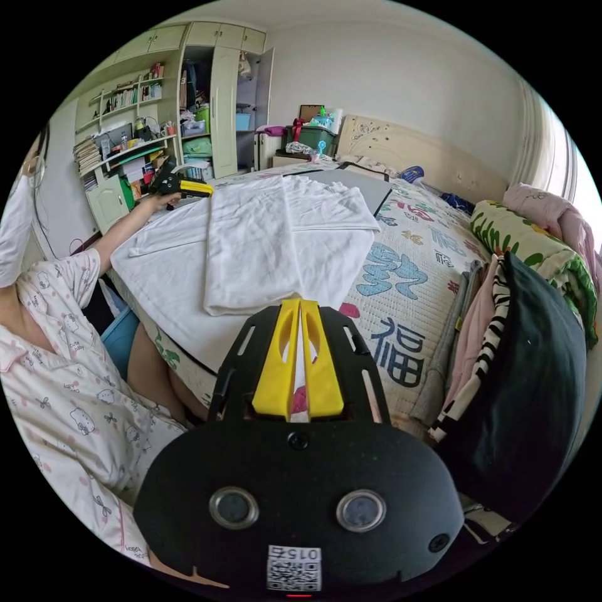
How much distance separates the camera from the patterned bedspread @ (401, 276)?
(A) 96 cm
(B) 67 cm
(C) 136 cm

(B) 67 cm

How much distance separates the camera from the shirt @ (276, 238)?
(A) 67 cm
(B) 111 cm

(A) 67 cm

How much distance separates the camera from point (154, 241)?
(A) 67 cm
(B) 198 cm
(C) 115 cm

(A) 67 cm

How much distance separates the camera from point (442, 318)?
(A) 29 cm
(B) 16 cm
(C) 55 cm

(C) 55 cm

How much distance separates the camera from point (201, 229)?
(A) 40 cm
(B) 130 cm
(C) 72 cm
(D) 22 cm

(C) 72 cm

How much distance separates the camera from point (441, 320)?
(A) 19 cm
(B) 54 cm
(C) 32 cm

(B) 54 cm

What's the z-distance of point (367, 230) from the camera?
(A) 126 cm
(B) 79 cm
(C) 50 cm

(B) 79 cm

